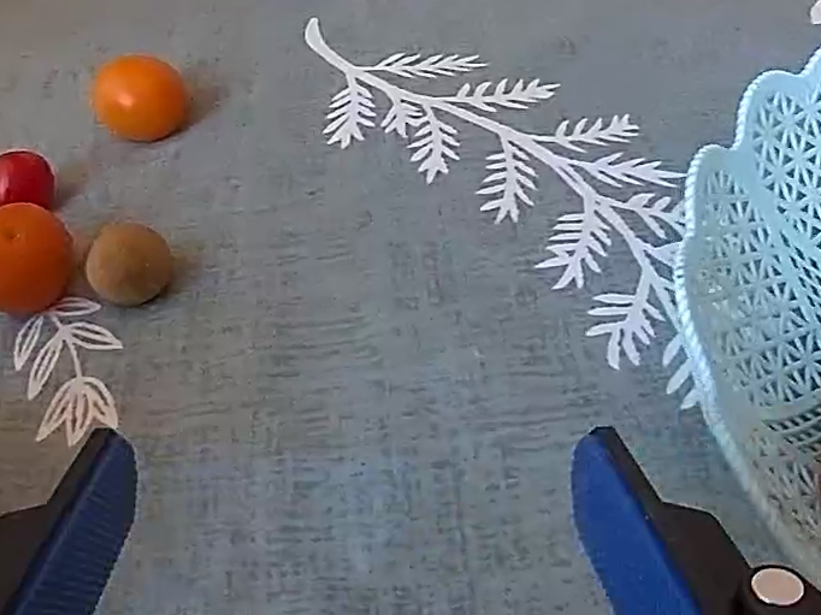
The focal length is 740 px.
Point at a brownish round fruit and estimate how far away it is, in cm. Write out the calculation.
Pixel: (130, 262)
Endpoints: (111, 302), (148, 228)
Span in pixels = sqrt((148 - 111)**2 + (302 - 228)**2) = 83 px
True span ~ 2.7 cm
Depth = focal length * true span / span in pixels = 740 * 2.7 / 83 = 24.1 cm
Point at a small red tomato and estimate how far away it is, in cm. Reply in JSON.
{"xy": [17, 176], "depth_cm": 27.1}
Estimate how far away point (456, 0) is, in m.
0.358
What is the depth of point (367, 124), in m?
0.293
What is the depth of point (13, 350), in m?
0.233
